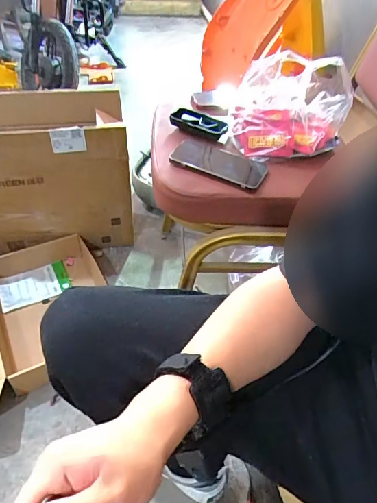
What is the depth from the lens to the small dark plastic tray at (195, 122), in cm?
75.7
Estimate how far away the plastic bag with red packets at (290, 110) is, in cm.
72.0
